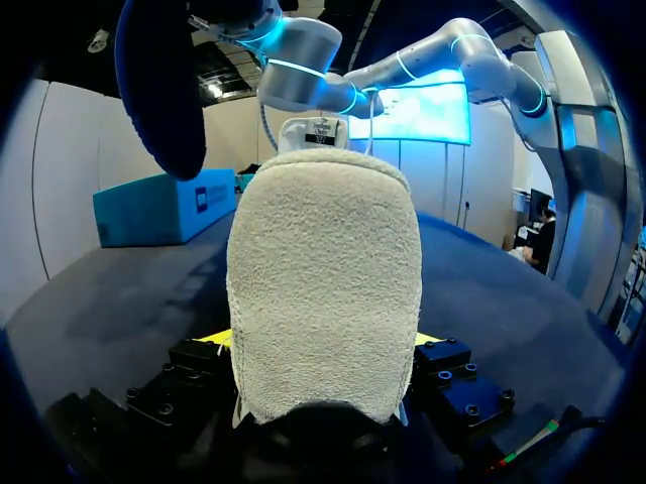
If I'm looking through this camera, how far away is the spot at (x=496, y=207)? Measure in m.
~1.95 m

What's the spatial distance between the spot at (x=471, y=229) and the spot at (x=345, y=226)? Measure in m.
~2.74 m

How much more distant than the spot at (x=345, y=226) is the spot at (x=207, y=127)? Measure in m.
~2.11 m

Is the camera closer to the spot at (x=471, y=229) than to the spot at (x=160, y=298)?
no

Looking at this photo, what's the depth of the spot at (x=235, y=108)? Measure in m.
~2.06 m

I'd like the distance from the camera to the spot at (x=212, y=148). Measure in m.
~2.23 m

